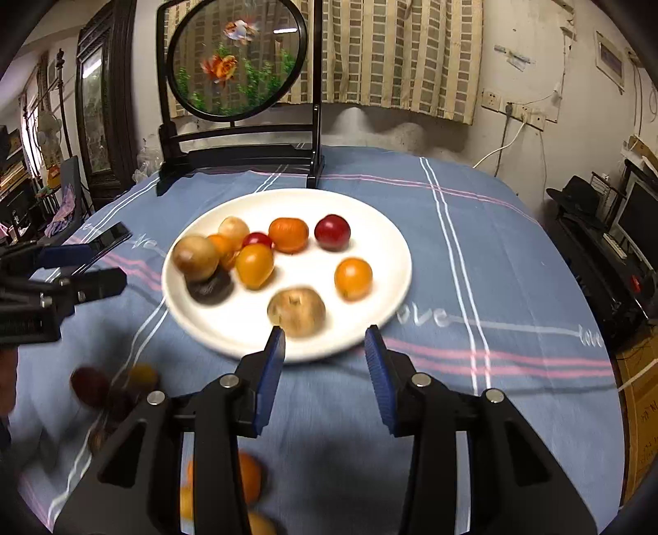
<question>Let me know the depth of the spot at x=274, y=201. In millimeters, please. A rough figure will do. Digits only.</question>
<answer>335</answer>
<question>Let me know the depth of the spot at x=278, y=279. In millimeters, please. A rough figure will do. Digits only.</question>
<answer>254</answer>
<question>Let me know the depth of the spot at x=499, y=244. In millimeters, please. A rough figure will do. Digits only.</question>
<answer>292</answer>
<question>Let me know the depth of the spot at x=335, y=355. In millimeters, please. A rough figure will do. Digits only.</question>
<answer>193</answer>
